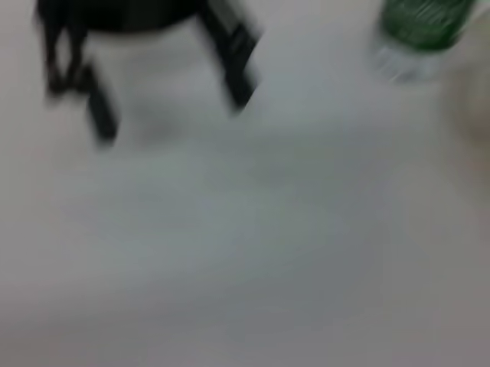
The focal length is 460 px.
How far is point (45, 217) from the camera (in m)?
0.287
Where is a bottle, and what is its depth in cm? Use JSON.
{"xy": [416, 30], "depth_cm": 30.5}
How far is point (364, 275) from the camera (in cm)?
27.0
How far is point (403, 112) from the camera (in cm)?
33.7
